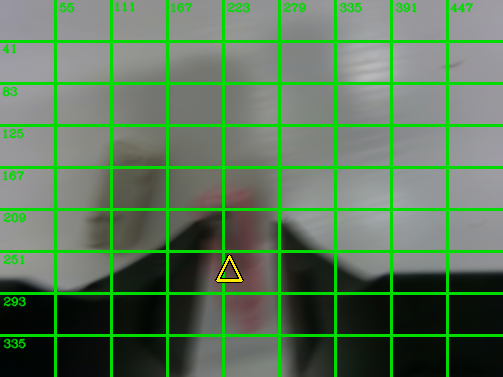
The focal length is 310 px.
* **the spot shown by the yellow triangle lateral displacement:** Left: 0.2 inches.
